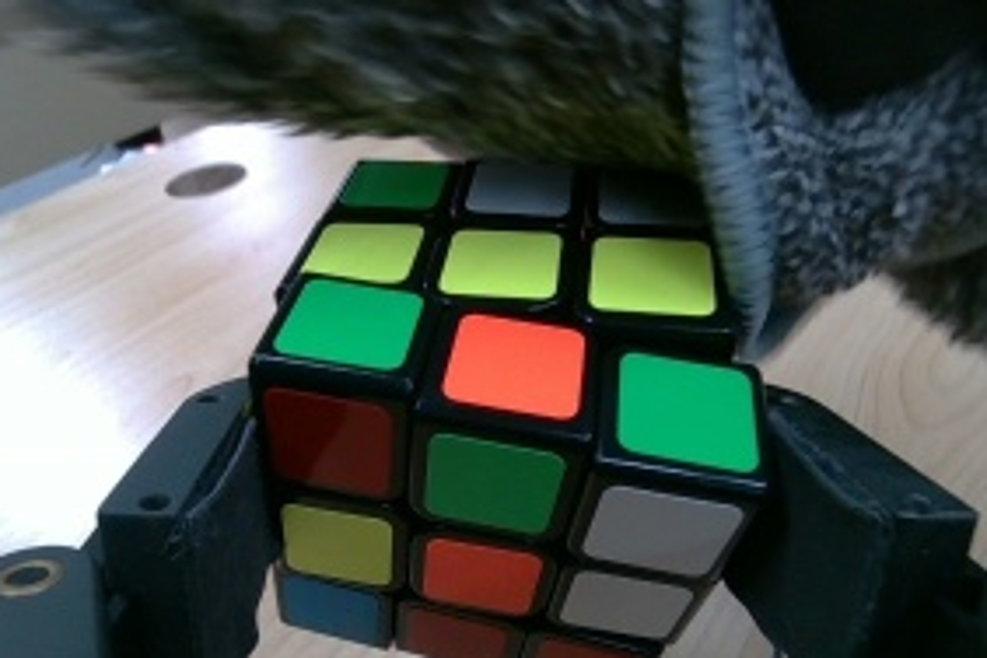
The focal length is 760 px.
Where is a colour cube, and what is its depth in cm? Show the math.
Position in the image: (505, 397)
Edge pixels: (257, 403), (762, 446)
Apparent size = √((762 - 257)² + (446 - 403)²) = 507 px
True size ≈ 5.6 cm
Distance = focal length × true size / apparent size = 760 × 5.6 / 507 = 8.4 cm
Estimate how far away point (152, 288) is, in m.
0.35
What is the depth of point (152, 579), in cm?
7.3
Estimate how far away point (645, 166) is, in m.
0.10
